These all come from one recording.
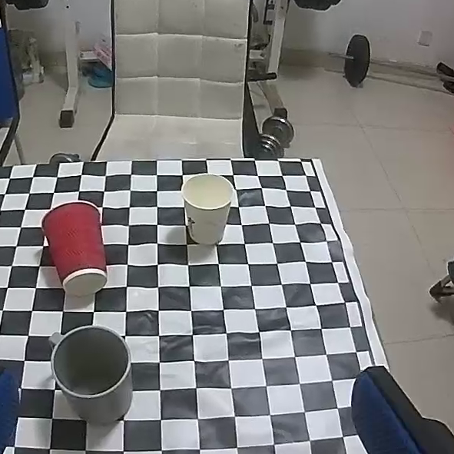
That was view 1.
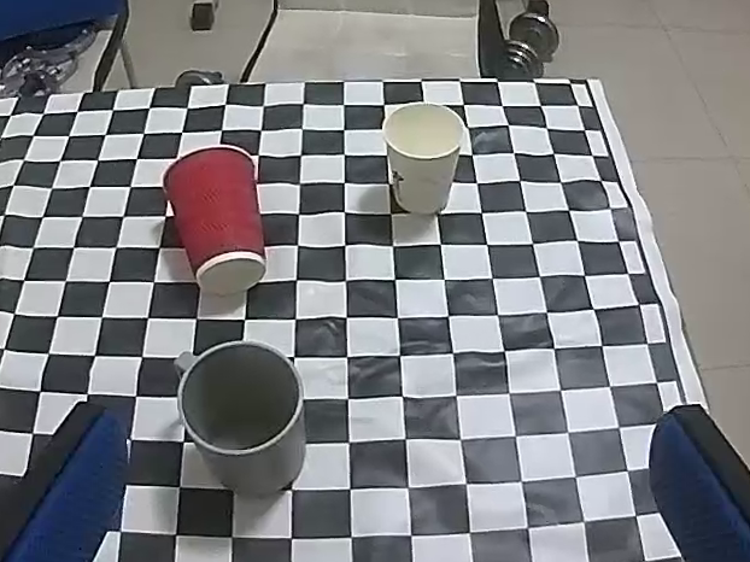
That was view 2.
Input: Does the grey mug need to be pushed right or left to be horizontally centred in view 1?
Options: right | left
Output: right
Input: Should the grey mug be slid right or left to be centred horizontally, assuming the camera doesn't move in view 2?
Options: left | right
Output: right
